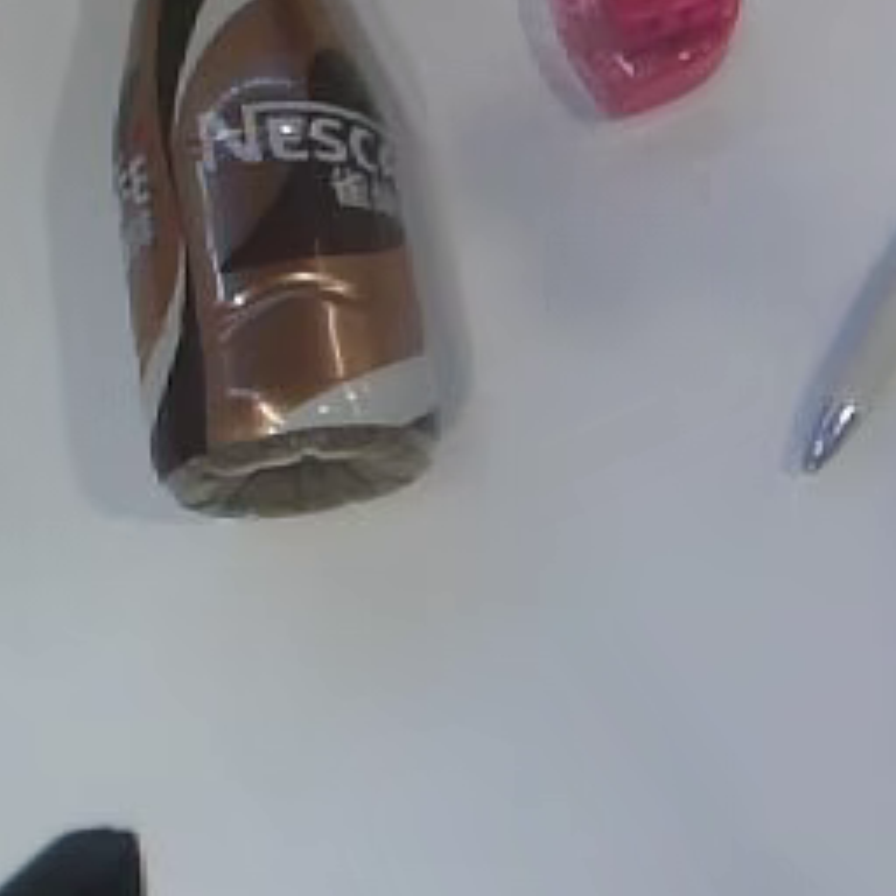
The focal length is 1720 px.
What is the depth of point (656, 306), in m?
0.388
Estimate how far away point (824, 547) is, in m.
0.379
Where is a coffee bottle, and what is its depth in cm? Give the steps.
Position in the image: (271, 274)
Opposite edges: (118, 141), (377, 101)
Apparent size = √((377 - 118)² + (141 - 101)²) = 262 px
Real size ≈ 5.3 cm
Distance = focal length × real size / apparent size = 1720 × 5.3 / 262 = 34.8 cm
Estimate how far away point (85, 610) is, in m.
0.372
